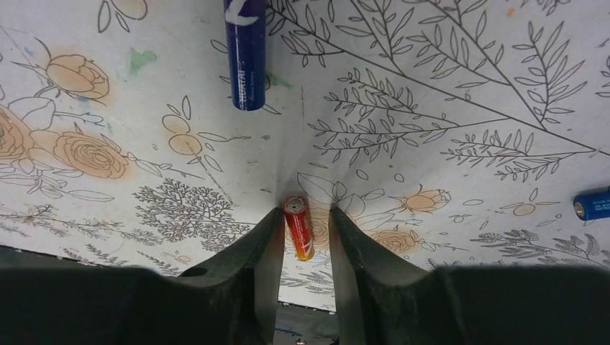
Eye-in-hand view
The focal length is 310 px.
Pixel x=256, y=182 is 0.00 m above the work surface.
